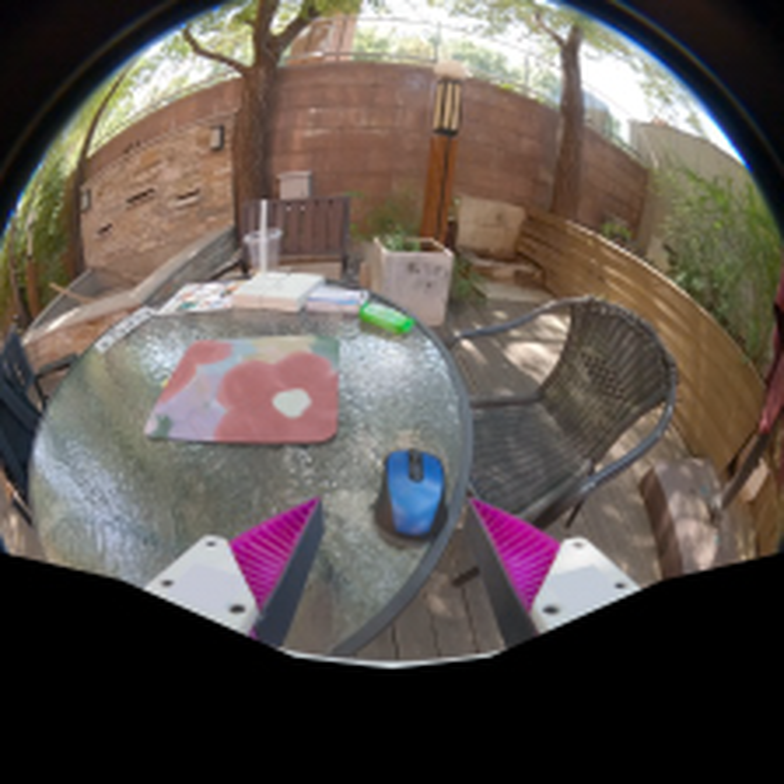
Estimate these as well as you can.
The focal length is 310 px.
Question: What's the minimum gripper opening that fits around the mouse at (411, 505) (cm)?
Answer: approximately 5.3cm

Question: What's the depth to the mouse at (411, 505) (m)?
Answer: approximately 0.234m

